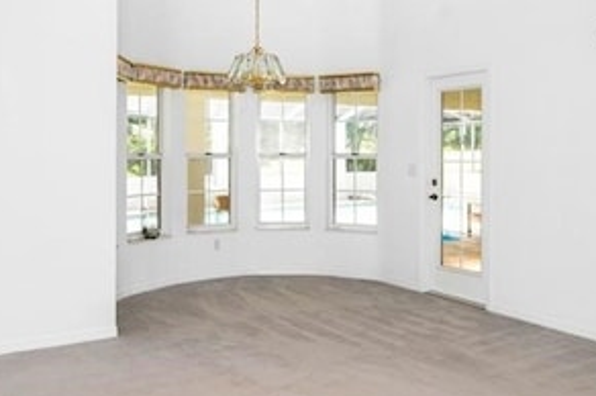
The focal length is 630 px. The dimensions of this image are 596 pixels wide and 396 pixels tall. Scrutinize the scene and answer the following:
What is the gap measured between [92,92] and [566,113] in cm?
356

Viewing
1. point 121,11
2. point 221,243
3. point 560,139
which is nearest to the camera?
point 560,139

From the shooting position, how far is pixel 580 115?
4.61m

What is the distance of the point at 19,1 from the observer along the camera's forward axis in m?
4.27

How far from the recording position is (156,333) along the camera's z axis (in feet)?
16.2

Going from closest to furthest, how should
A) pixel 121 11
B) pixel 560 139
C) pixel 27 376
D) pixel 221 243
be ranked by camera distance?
pixel 27 376
pixel 560 139
pixel 121 11
pixel 221 243

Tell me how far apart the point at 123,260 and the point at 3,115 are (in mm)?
2180

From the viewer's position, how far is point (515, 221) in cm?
518

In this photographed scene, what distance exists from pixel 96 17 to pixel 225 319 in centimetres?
260

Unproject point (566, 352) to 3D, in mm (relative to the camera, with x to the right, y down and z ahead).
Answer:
(1850, 1045, 4391)

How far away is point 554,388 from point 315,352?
154 cm

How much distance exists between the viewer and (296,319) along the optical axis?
5.29 meters

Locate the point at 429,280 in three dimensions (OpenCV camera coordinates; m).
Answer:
(1.28, 0.78, 6.17)

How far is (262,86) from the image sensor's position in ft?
18.8

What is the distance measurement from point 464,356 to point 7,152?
341 centimetres

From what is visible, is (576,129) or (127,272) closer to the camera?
(576,129)

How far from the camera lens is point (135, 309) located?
5.70m

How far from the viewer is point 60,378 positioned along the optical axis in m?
3.98

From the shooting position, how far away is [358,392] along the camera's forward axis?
12.1 ft

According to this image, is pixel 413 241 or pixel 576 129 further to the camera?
pixel 413 241

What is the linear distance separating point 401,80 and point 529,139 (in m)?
1.71

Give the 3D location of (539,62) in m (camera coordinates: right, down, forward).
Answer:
(1.93, -1.09, 4.87)

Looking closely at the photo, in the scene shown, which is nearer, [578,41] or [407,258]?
[578,41]
